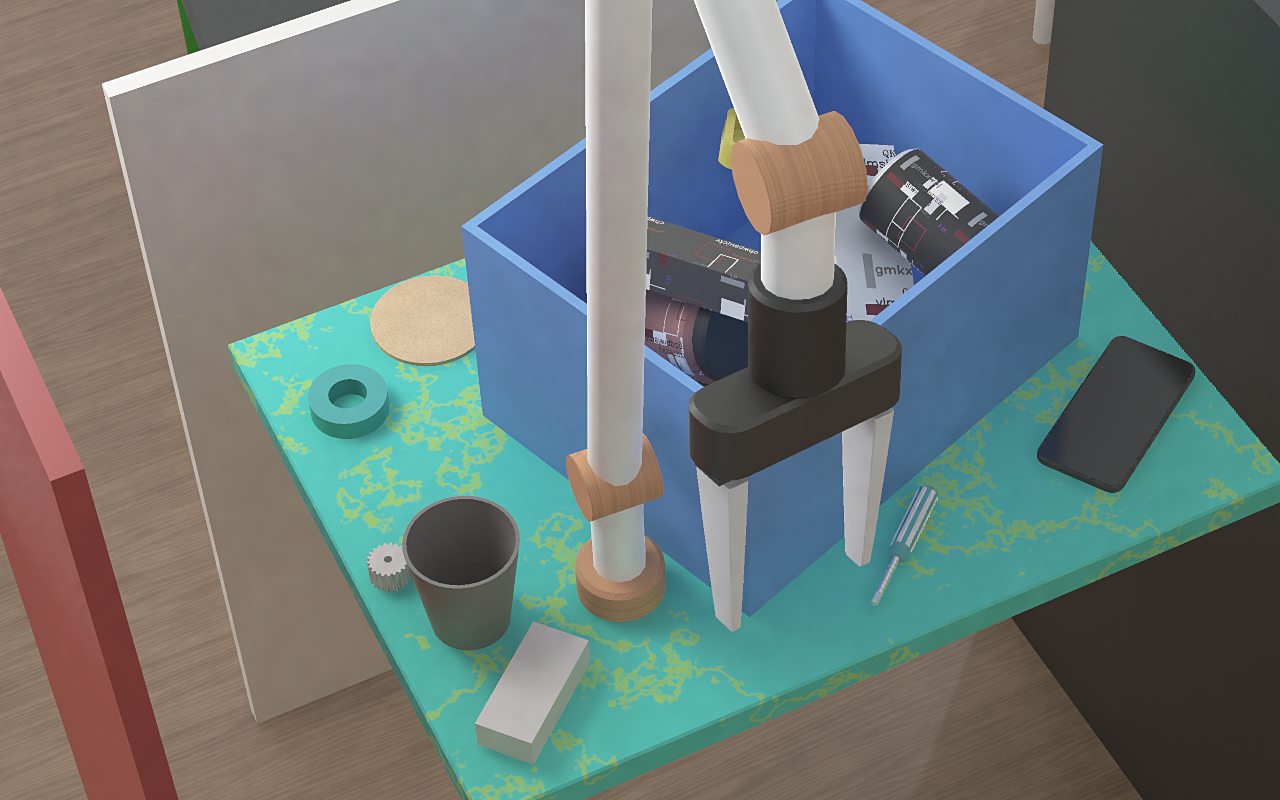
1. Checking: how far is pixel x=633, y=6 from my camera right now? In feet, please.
5.3
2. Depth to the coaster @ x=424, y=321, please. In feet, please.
7.7
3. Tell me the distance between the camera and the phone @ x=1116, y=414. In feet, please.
7.4
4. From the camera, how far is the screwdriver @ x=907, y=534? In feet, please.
7.1
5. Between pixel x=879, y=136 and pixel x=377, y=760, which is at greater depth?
pixel x=377, y=760
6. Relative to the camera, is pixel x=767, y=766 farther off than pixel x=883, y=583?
yes
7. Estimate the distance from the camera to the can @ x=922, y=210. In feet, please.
7.1
